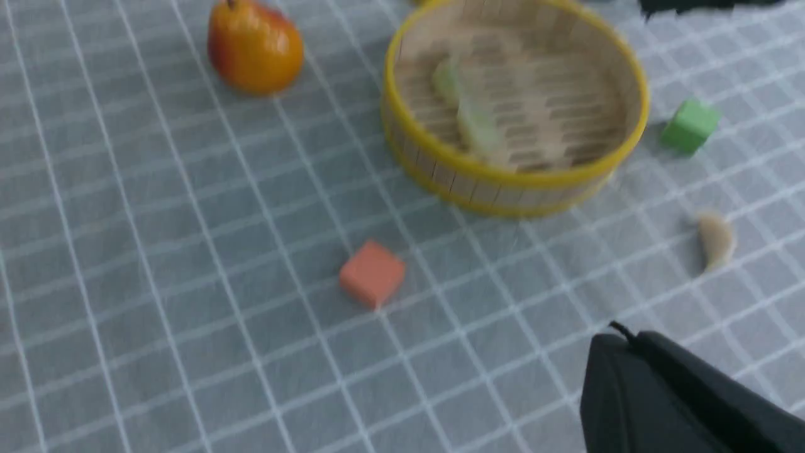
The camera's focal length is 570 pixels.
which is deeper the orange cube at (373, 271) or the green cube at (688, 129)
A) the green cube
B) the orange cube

A) the green cube

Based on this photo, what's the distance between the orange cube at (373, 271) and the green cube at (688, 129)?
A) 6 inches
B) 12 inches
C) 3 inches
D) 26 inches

B) 12 inches

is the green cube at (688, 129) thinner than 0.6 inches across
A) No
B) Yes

A) No

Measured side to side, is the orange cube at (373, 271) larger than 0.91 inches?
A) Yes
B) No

A) Yes

